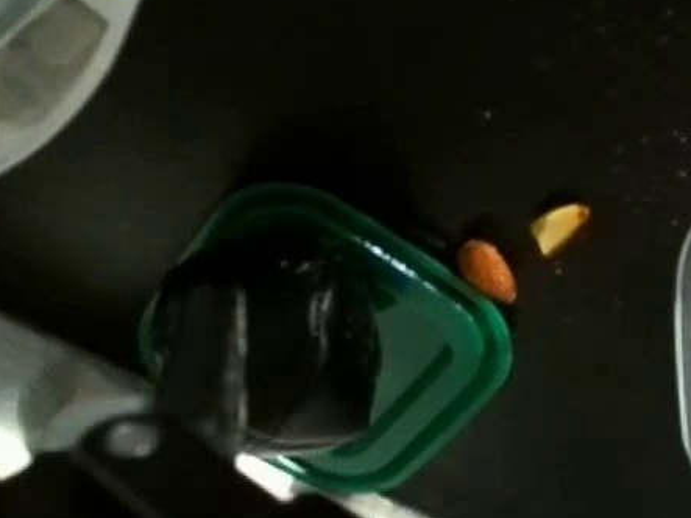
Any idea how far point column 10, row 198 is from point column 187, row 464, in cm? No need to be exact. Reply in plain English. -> The distance of point column 10, row 198 from point column 187, row 464 is about 23 centimetres.
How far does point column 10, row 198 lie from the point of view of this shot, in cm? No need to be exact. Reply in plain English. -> Along the camera's viewing axis, point column 10, row 198 is 32 centimetres out.
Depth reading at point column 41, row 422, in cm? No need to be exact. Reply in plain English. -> In this image, the depth of point column 41, row 422 is roughly 33 centimetres.
